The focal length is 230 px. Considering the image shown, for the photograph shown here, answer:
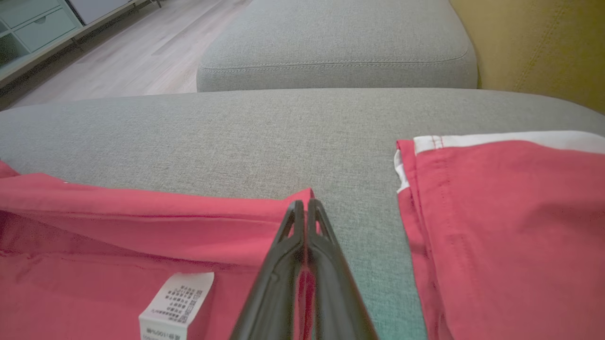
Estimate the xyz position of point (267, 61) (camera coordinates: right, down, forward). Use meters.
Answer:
(-0.065, -0.235, 0.426)

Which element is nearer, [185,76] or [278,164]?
[278,164]

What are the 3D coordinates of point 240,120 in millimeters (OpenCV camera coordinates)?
(-67, -73, 249)

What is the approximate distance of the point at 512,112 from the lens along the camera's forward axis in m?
0.225

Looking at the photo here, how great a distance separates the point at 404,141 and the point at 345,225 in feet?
0.275

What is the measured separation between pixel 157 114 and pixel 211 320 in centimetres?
26.4

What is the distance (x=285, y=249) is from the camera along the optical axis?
0.250 ft

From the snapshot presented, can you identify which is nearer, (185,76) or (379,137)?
(379,137)

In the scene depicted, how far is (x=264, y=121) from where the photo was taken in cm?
24.3

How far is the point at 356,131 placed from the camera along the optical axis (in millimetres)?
218

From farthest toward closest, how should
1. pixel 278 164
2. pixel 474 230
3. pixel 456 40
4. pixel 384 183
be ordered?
pixel 456 40 → pixel 278 164 → pixel 384 183 → pixel 474 230

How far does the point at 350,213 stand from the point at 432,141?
7.4 centimetres

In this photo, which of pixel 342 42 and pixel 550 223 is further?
pixel 342 42

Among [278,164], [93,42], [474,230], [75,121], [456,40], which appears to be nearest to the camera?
[474,230]

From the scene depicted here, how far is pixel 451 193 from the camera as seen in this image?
0.450 ft

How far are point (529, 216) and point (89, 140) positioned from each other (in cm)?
39.4

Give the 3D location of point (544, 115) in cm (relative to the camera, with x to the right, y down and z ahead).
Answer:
(24.3, -7.4, 22.2)

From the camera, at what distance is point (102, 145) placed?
0.817ft

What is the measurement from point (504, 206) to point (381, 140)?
0.109 meters

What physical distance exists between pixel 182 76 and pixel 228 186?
52.46 inches

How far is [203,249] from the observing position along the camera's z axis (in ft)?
0.458

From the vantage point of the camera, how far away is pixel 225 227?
137 millimetres

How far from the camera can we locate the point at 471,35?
427mm
